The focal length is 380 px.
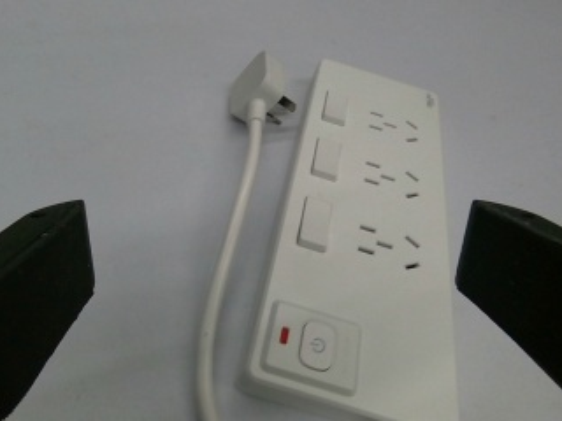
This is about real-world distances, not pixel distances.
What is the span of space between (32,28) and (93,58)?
51 millimetres

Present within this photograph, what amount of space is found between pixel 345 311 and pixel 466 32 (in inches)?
13.86

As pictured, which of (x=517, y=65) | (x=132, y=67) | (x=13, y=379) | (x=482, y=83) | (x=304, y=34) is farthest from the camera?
(x=517, y=65)

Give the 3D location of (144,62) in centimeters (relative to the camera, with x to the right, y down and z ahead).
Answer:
(-9.5, -10.4, 25.9)

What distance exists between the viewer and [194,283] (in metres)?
0.183

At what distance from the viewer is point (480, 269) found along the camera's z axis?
93 mm

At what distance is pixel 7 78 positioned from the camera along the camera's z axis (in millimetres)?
221

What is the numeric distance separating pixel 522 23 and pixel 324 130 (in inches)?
13.73

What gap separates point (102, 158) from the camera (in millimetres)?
208

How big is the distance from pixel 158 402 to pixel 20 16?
274 millimetres

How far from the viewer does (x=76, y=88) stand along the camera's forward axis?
23.1 cm

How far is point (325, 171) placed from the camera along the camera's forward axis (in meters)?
0.207

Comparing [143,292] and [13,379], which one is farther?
[143,292]

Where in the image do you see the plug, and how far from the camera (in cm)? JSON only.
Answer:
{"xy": [255, 86], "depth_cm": 22.7}

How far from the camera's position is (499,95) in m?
0.342

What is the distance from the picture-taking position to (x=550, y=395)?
200mm

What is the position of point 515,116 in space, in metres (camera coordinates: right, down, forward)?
(0.192, -0.077, 0.329)

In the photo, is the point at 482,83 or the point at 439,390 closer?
the point at 439,390
